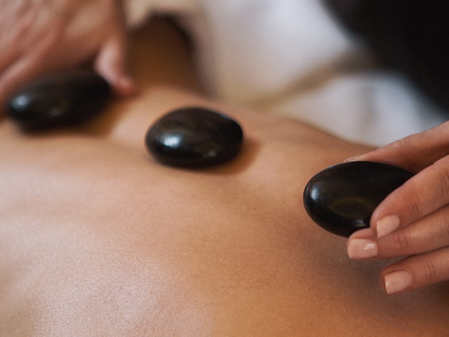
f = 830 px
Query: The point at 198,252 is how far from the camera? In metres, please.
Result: 0.461
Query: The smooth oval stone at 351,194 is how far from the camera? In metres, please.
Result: 0.417
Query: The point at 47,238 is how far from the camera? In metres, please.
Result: 0.507
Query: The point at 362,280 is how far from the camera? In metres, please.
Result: 0.443
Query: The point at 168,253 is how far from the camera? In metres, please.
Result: 0.466
